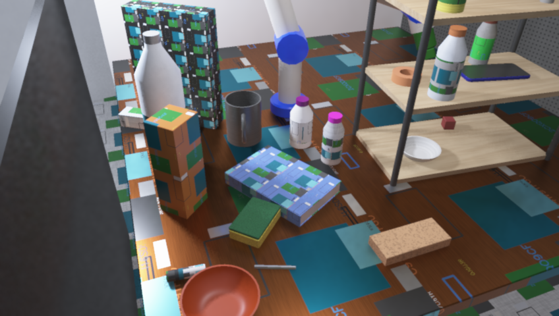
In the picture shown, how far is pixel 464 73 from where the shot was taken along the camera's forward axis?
934 millimetres

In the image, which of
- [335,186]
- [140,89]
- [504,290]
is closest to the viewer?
[504,290]

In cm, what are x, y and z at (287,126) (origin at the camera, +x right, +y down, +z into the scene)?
(2.2, -8.2, 111.1)

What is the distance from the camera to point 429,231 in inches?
30.68

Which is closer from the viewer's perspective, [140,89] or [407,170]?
[140,89]

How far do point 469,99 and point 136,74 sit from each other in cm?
65.9

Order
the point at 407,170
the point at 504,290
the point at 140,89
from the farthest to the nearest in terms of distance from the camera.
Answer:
the point at 407,170 > the point at 140,89 > the point at 504,290

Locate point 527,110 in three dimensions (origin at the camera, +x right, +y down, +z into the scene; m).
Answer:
(0.704, -0.136, 1.200)

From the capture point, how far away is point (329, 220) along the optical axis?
32.59 inches

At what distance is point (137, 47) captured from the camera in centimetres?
102.1

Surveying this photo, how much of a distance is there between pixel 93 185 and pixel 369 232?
747 millimetres

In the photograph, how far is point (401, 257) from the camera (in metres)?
0.740

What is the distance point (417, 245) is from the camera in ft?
2.464

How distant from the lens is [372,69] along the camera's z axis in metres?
0.964

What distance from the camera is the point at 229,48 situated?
155.1 centimetres

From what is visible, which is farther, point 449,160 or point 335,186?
point 449,160

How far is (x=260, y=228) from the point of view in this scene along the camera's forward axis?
77.0cm

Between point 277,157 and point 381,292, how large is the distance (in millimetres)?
382

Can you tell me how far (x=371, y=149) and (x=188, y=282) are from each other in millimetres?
545

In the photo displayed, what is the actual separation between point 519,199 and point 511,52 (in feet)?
1.311

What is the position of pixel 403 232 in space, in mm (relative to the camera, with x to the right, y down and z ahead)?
(228, 137, 776)

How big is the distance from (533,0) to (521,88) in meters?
0.177
